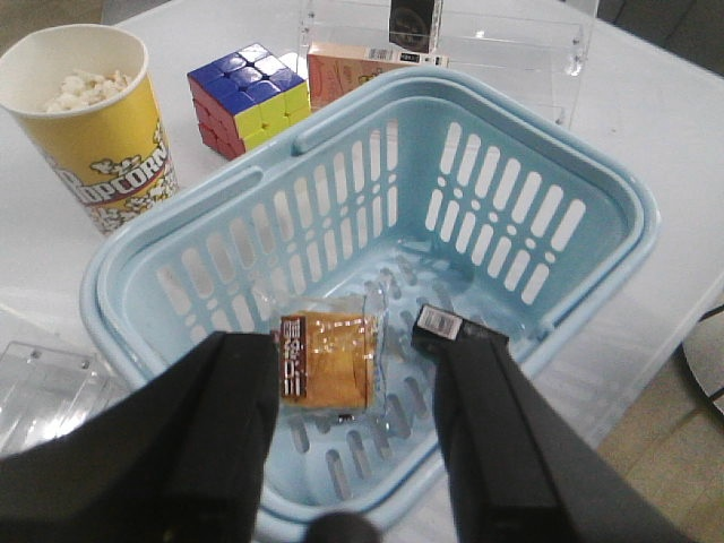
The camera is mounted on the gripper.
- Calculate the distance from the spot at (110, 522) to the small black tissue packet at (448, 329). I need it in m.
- Estimated: 0.383 m.
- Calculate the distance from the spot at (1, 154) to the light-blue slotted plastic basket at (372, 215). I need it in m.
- Estimated: 0.446 m.
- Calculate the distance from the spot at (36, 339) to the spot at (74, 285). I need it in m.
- Estimated: 0.060 m.
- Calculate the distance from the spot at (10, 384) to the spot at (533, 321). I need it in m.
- Estimated: 0.448 m.
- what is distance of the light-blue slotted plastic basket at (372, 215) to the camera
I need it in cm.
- Roughly 49.9 cm from the viewpoint.
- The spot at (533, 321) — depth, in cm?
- 48.2 cm, roughly.
